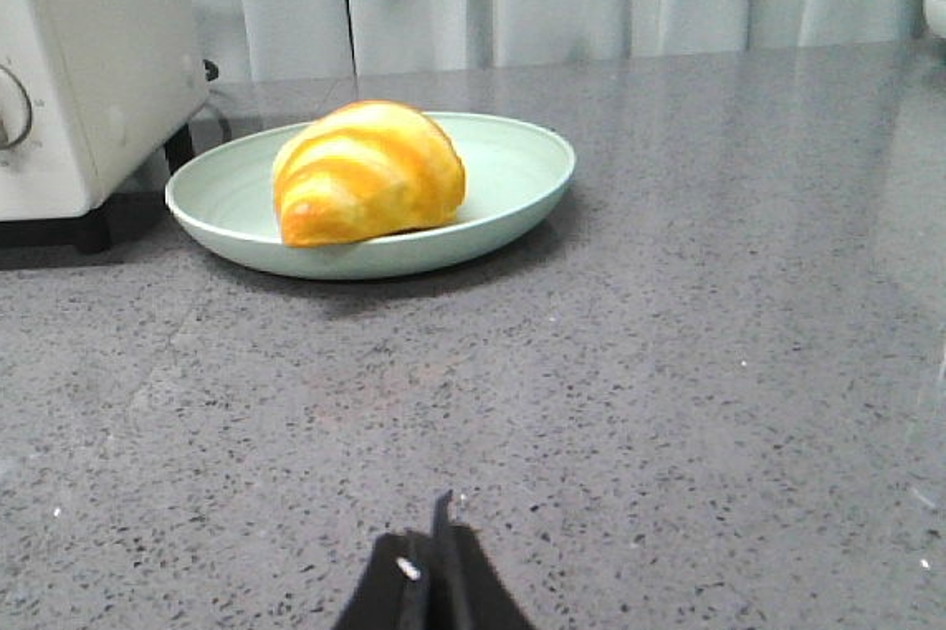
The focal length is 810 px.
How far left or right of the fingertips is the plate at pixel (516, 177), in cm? 4.9 cm to the right.
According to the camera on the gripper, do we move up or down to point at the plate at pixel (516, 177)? Up.
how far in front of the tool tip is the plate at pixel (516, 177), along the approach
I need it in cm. 33.2 cm.
